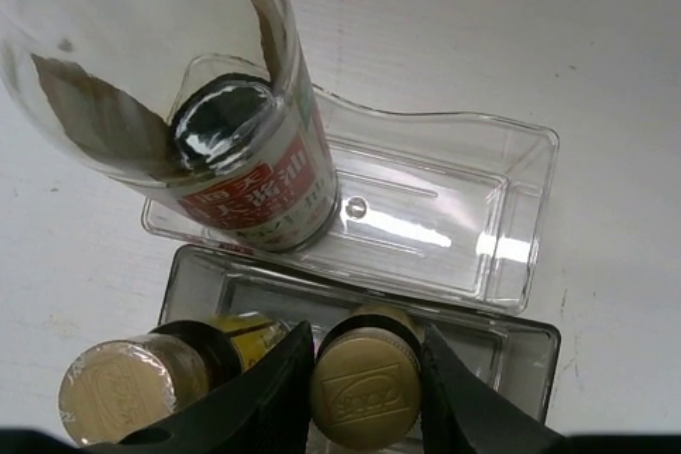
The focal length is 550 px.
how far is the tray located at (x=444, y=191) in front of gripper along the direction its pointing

~14.0 cm

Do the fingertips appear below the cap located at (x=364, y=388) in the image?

no

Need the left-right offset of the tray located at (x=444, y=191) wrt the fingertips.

right by 3.4 cm

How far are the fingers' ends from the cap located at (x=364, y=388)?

~2.5 cm

